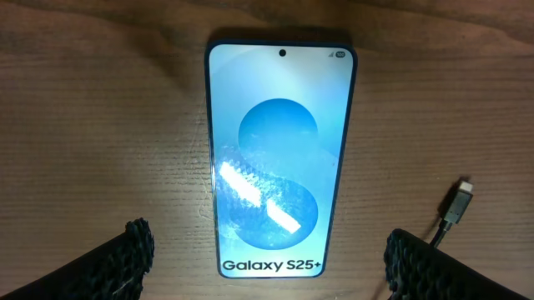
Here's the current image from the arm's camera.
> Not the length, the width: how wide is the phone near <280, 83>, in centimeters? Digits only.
7.5
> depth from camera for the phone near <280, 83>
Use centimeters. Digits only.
13.6
